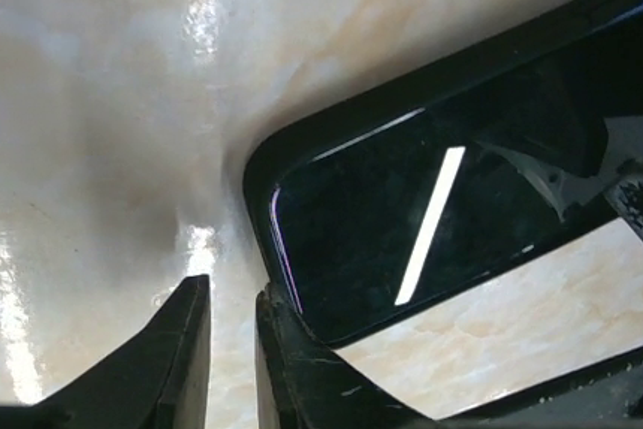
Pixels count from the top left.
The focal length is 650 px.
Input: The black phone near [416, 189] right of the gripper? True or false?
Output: true
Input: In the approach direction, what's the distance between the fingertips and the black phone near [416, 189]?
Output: 0.023 m
